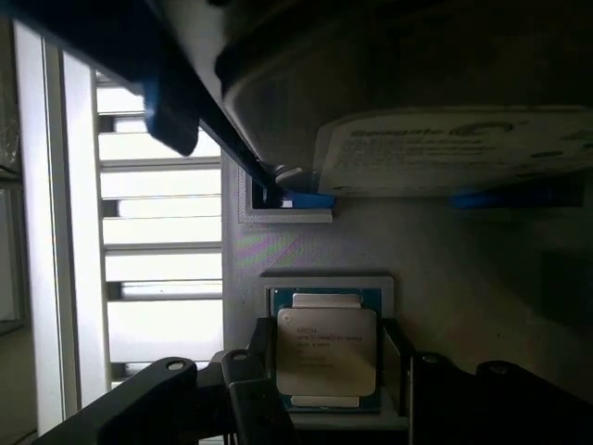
At which pixel can you see the cpu, and how far away, in inches? Answer: [326, 351], 5.8 inches
Distance of pixel [398, 219] from the lens, in inches? Answer: 6.4
Work out how far pixel [292, 217] is from the camera's viewpoint. (in inches) Answer: 5.1
